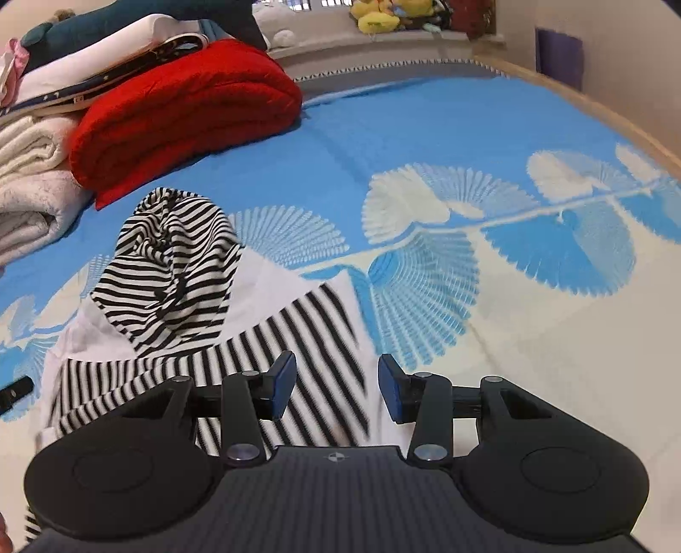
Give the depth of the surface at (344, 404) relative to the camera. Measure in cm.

23.3 cm

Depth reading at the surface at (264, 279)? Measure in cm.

34.8 cm

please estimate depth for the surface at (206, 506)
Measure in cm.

4.0 cm

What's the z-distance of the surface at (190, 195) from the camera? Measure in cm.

49.3 cm

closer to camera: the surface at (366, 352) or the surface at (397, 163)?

the surface at (366, 352)

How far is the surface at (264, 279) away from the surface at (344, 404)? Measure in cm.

17.4 cm

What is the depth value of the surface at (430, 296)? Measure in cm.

31.5 cm

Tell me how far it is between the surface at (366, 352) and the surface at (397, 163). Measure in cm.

35.8 cm

